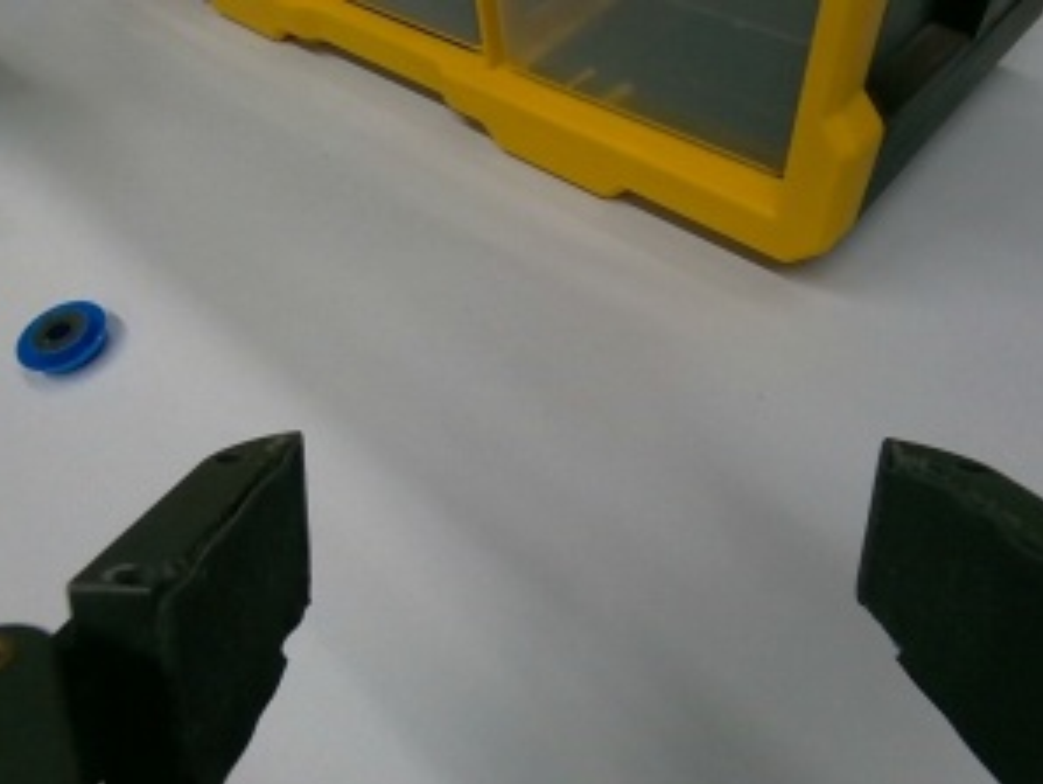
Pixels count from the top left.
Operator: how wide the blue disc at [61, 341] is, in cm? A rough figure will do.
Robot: 3 cm
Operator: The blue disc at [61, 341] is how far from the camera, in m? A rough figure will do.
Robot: 0.24 m
